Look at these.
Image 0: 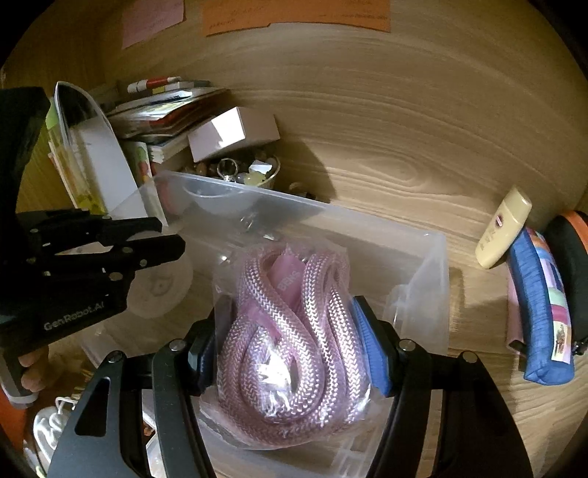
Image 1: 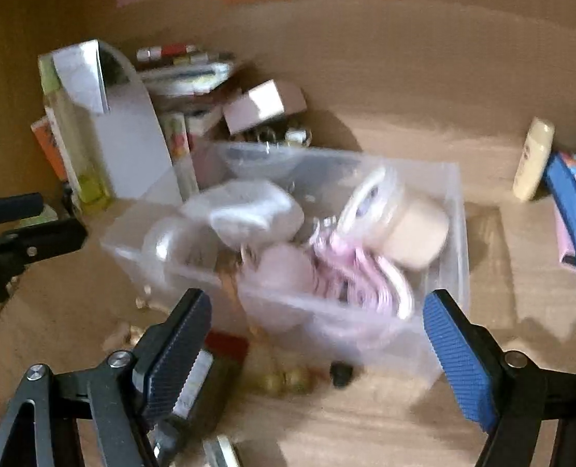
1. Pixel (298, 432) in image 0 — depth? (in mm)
approx. 66 mm
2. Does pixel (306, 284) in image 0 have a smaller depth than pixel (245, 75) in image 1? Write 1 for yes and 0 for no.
1
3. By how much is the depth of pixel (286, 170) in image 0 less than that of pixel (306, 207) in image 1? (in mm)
68 mm
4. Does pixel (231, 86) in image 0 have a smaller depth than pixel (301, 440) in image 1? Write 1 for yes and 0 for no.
0
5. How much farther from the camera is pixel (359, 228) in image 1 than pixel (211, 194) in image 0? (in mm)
31 mm
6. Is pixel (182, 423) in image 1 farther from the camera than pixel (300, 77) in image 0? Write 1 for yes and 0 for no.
0
